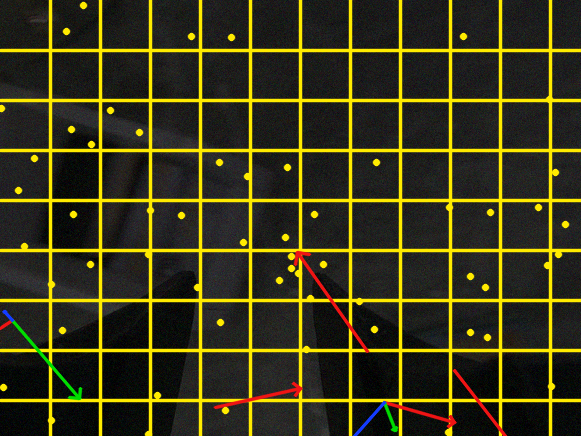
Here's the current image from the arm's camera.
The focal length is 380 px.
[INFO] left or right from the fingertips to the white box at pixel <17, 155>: Left.
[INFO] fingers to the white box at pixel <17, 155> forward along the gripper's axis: 5.0 inches.
